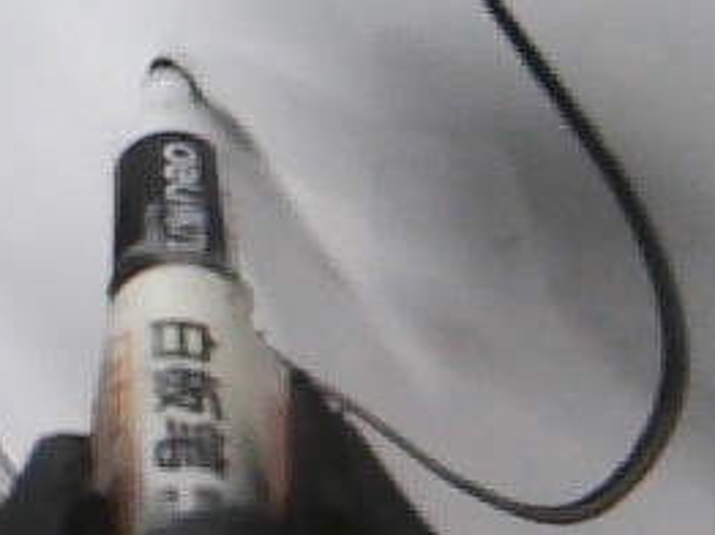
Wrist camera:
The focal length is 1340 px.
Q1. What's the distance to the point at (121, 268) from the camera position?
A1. It's 14.8 centimeters away.

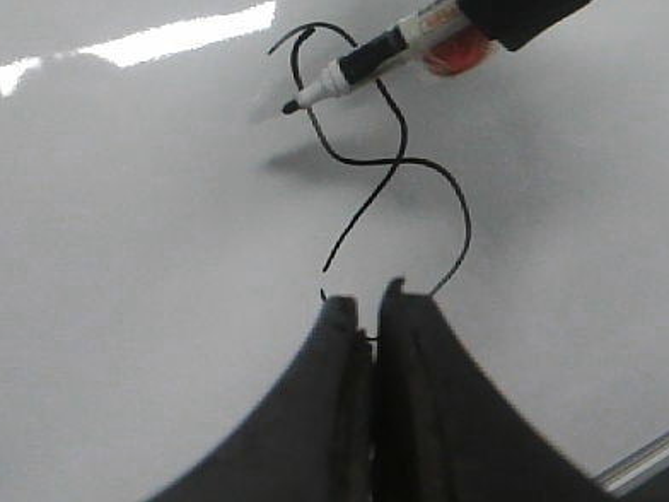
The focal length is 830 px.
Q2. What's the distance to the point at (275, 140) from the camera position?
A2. It's 36.3 centimeters away.

